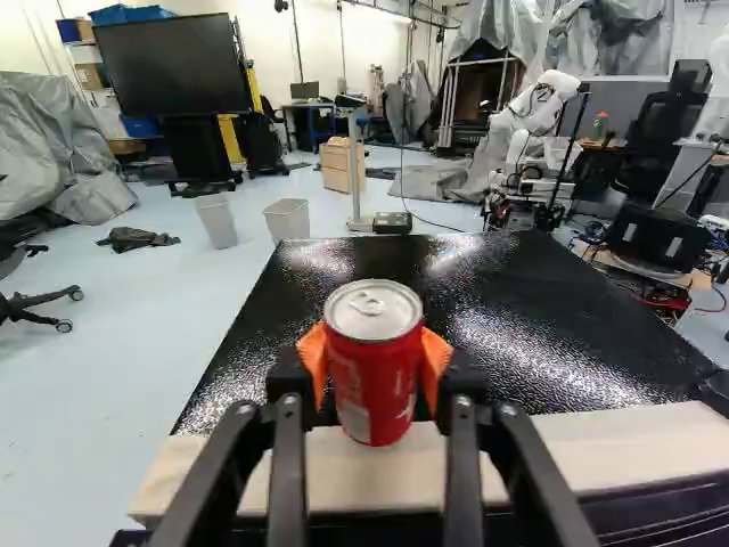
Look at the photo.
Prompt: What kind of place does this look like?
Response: A robotics lab or workshop

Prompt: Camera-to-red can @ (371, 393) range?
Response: 0.5 ft

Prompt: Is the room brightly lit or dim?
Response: The room is brightly lit, with shiny reflections on the black tabletop.

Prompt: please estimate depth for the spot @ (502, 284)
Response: 1.2 ft

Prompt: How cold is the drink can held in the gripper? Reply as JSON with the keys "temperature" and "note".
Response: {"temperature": null, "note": "I can't tell the can's temperature from a photo."}

